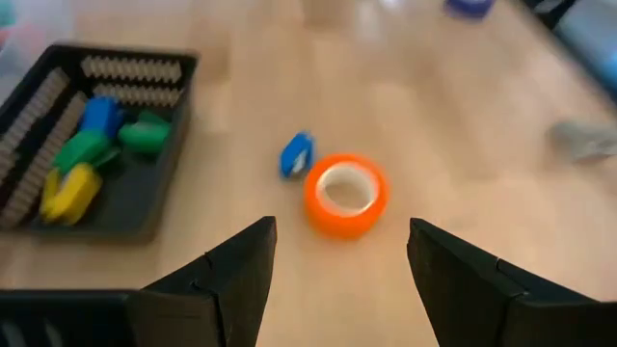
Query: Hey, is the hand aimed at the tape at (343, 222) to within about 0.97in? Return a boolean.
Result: false
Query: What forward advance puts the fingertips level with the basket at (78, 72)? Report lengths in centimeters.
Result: The approach-axis offset between the TCP and the basket at (78, 72) is 17.1cm.
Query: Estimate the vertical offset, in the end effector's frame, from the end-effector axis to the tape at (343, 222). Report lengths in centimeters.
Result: In the gripper's own frame, the vertical correction needed to align with the tape at (343, 222) is 5.0cm down.
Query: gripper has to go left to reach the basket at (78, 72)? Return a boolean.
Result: true
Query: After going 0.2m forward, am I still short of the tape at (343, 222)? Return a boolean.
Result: false
